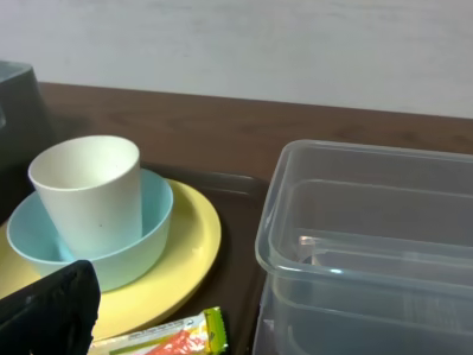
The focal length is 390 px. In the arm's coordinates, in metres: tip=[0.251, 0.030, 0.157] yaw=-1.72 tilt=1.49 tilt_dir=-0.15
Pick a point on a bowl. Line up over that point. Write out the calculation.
Bowl: pixel (34, 240)
Where the gripper would land: below the picture
Offset right in the picture ≈ -0.188 m
Offset up in the picture ≈ 0.154 m
Picture right, in the arm's axes = (cos(yaw), sin(yaw)) = (cos(-1.72), sin(-1.72)) = (-0.149, -0.989)
Picture up, in the arm's axes = (-sin(yaw), cos(yaw)) = (0.989, -0.149)
Move = offset right × picture right + offset up × picture up = -0.188 × (-0.149, -0.989) + 0.154 × (0.989, -0.149) = (0.180, 0.163) m
Goal = tip + move = (0.251, 0.030) + (0.180, 0.163) = (0.431, 0.193) m
Distance to move = √(0.180² + 0.163²) = 0.243 m
Lined up already (within 0.02 m)? 0.243 ≥ 0.02, so no
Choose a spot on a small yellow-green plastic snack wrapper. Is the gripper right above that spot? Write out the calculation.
Small yellow-green plastic snack wrapper: pixel (177, 346)
Where the gripper would land: below the picture
Offset right in the picture ≈ -0.068 m
Offset up in the picture ≈ 0.086 m
Picture right, in the arm's axes = (cos(yaw), sin(yaw)) = (cos(-1.72), sin(-1.72)) = (-0.149, -0.989)
Picture up, in the arm's axes = (-sin(yaw), cos(yaw)) = (0.989, -0.149)
Move = offset right × picture right + offset up × picture up = -0.068 × (-0.149, -0.989) + 0.086 × (0.989, -0.149) = (0.095, 0.054) m
Goal = tip + move = (0.251, 0.030) + (0.095, 0.054) = (0.346, 0.084) m
Distance to move = √(0.095² + 0.054²) = 0.109 m
Lined up (within 0.02 m)? 0.109 ≥ 0.02, so no
